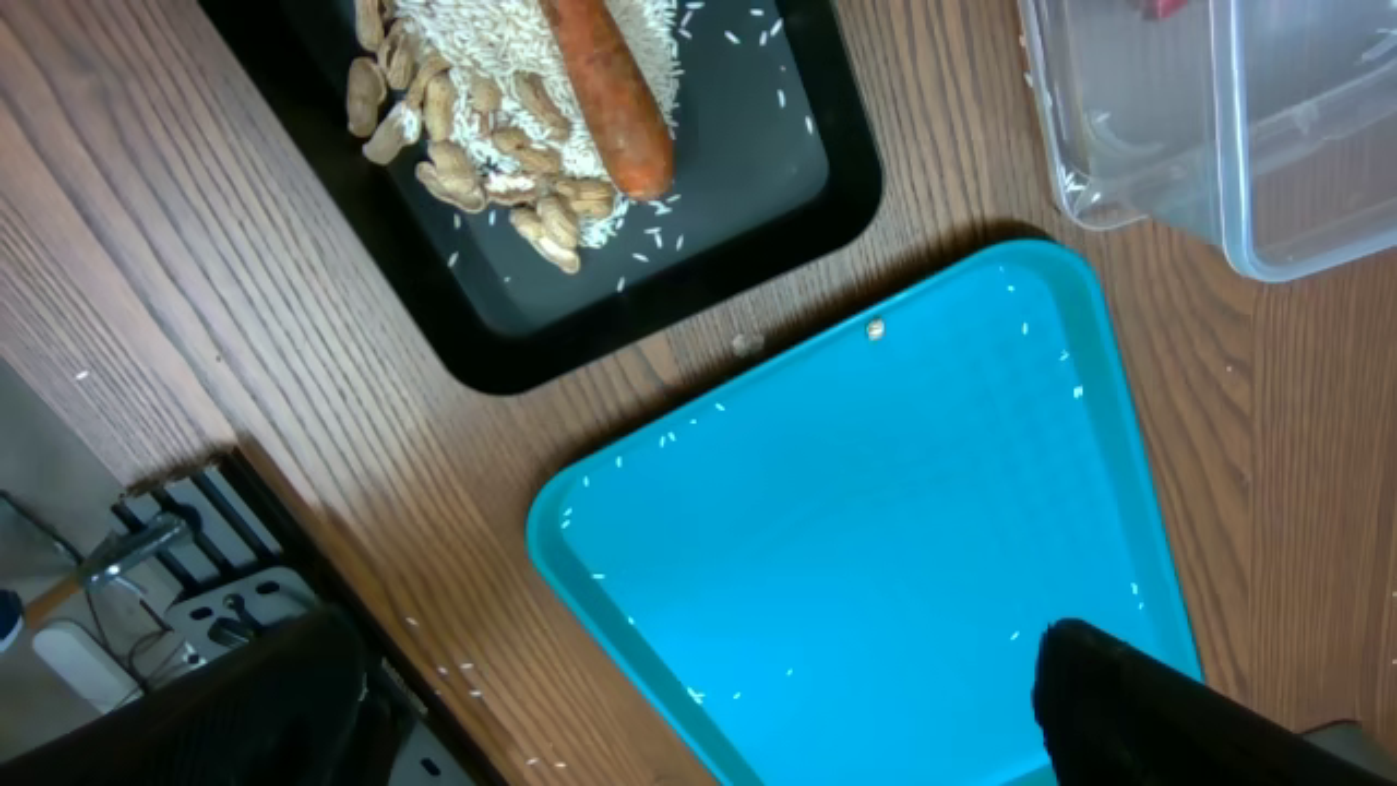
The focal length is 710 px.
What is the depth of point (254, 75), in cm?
23.0
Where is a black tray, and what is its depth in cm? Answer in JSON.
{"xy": [778, 184], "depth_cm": 29.9}
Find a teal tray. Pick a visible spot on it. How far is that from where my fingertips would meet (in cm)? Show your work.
Where the fingertips would meet: at (693, 646), depth ≈ 9.5 cm
Teal tray: at (817, 549), depth ≈ 38.9 cm
Forward = object depth - fingertip depth = 38.9 - 9.5 = 29.4 cm
Right of the fingertips ≈ 6.5 cm
Down from the fingertips ≈ 5.0 cm
Total distance = √(forward² + right² + down²) = √(29.4² + 6.5² + 5.0²) = 30.5 cm
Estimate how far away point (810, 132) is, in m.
0.291
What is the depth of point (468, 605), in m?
0.383
